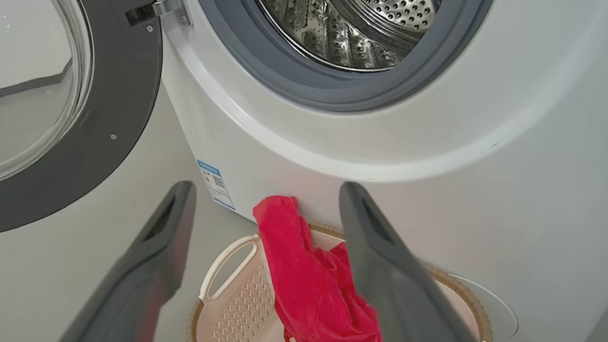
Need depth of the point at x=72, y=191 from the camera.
46.2 cm
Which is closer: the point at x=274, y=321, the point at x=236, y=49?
The point at x=236, y=49
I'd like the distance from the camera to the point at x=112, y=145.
47.0 cm
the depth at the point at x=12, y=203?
41.8 cm
